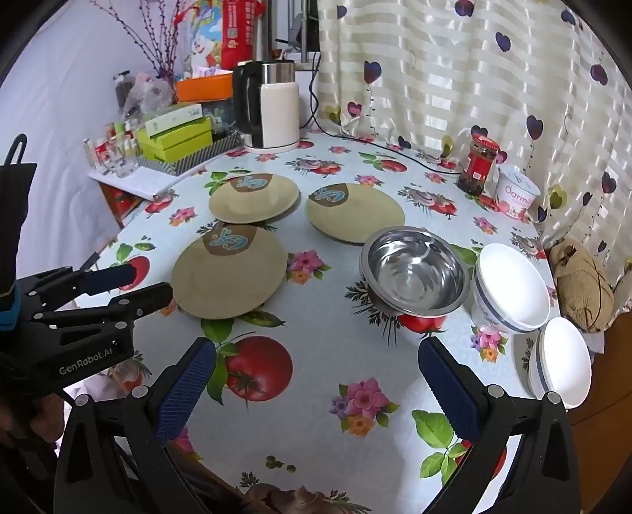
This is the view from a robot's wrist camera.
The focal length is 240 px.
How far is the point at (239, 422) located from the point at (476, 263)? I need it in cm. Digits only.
27.3
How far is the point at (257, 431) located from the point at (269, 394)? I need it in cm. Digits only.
3.8
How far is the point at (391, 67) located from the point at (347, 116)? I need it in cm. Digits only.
21.7
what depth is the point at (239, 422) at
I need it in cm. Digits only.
17.6
